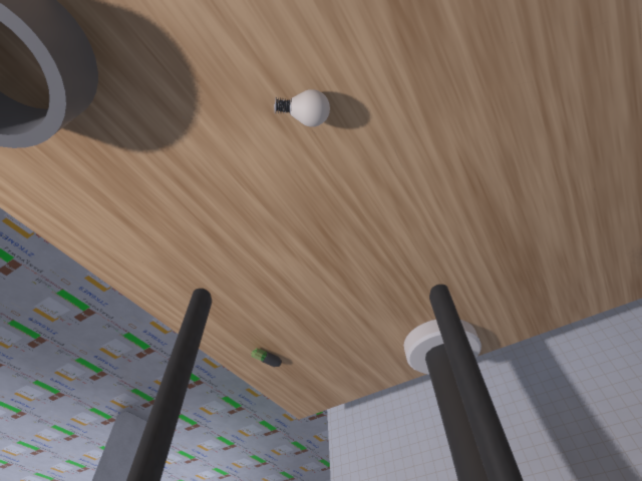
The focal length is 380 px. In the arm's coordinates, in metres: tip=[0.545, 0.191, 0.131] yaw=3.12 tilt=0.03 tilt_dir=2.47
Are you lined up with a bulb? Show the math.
Bulb: at (306, 107)
Where the gripper would land: (312, 125)
Gap right in the picture: about -0.004 m
Gap up in the picture: about 0.023 m
Picture right, in the arm's axes = (cos(yaw), sin(yaw)) = (cos(3.12), sin(3.12)) = (-1.000, 0.022)
Picture up, in the arm's axes = (-sin(yaw), cos(yaw)) = (-0.022, -1.000)
Move = gap right * picture right + gap up * picture up = -0.004 * (-1.000, 0.022) + 0.023 * (-0.022, -1.000) = (0.003, -0.023) m
New position = tip + move = (0.545, 0.191) + (0.003, -0.023) = (0.548, 0.168) m
Length of the move = sqrt(0.003^2 + (-0.023)^2) = 0.023 m
Lined up (within 0.02 m)? 0.023 >= 0.02, so no
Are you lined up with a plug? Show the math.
Plug: at (266, 358)
Where the gripper would land: (312, 125)
Gap right in the picture: about -0.064 m
Gap up in the picture: about -0.288 m
Picture right, in the arm's axes = (cos(yaw), sin(yaw)) = (cos(3.12), sin(3.12)) = (-1.000, 0.022)
Picture up, in the arm's axes = (-sin(yaw), cos(yaw)) = (-0.022, -1.000)
Move = gap right * picture right + gap up * picture up = -0.064 * (-1.000, 0.022) + (-0.288) * (-0.022, -1.000) = (0.070, 0.287) m
New position = tip + move = (0.545, 0.191) + (0.070, 0.287) = (0.615, 0.478) m
Length of the move = sqrt(0.070^2 + 0.287^2) = 0.295 m
Lined up (within 0.02 m)? 0.295 >= 0.02, so no
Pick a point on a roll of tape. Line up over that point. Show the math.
Roll of tape: at (59, 66)
Where the gripper would land: (312, 125)
Gap right in the picture: about -0.150 m
Gap up in the picture: about 0.058 m
Picture right, in the arm's axes = (cos(yaw), sin(yaw)) = (cos(3.12), sin(3.12)) = (-1.000, 0.022)
Picture up, in the arm's axes = (-sin(yaw), cos(yaw)) = (-0.022, -1.000)
Move = gap right * picture right + gap up * picture up = -0.150 * (-1.000, 0.022) + 0.058 * (-0.022, -1.000) = (0.149, -0.061) m
New position = tip + move = (0.545, 0.191) + (0.149, -0.061) = (0.694, 0.130) m
Length of the move = sqrt(0.149^2 + (-0.061)^2) = 0.161 m
Lined up already (within 0.02 m)? 0.161 >= 0.02, so no
